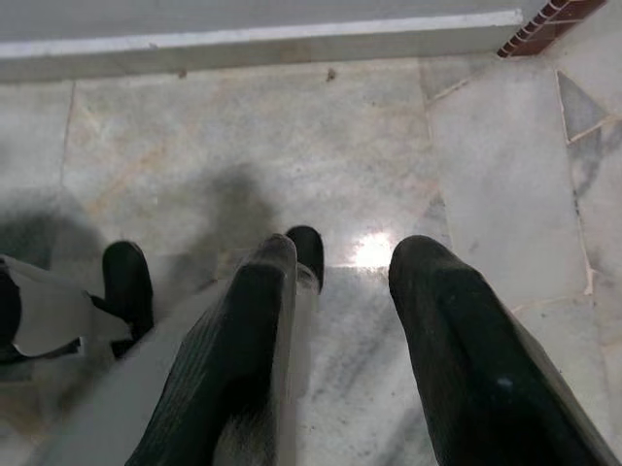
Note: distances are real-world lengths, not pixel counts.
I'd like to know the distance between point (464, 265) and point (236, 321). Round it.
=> 4 cm
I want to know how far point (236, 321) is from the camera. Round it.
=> 6 cm
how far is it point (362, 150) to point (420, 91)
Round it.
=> 13 cm
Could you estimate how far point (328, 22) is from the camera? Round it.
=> 53 cm
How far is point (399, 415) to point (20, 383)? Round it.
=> 62 cm
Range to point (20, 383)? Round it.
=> 65 cm
